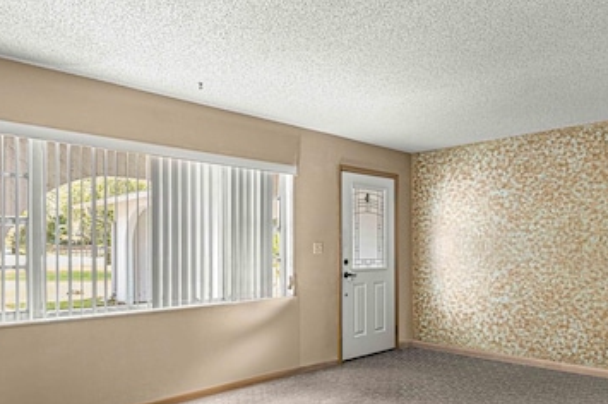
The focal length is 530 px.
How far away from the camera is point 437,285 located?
6336 mm

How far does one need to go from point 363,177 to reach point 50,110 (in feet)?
11.1

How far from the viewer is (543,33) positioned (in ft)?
9.96

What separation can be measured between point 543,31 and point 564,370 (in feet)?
11.7

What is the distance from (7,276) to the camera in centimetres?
353

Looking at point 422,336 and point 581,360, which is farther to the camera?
point 422,336

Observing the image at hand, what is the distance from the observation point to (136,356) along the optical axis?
4.05m

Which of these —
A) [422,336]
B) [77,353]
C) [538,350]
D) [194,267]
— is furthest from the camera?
[422,336]

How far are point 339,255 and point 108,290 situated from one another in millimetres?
2564

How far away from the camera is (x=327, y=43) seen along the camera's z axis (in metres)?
3.28

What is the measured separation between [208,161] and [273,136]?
0.85 metres

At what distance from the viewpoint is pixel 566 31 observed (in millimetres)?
3001

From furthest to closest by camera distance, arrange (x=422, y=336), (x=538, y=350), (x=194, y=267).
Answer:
1. (x=422, y=336)
2. (x=538, y=350)
3. (x=194, y=267)

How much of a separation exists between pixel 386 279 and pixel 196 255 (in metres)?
2.65

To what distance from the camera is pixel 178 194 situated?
4.42 m

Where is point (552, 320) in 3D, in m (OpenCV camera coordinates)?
(2.58, 1.24, 5.24)

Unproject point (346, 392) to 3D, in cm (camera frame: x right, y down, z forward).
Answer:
(38, 167, 445)

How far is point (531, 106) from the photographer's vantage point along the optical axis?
15.0 feet

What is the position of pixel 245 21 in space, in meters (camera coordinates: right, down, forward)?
(-0.31, -0.97, 3.00)

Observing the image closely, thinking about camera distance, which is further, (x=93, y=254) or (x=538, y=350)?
(x=538, y=350)

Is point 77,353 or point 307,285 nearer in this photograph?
point 77,353

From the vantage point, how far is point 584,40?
122 inches

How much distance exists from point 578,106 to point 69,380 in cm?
459
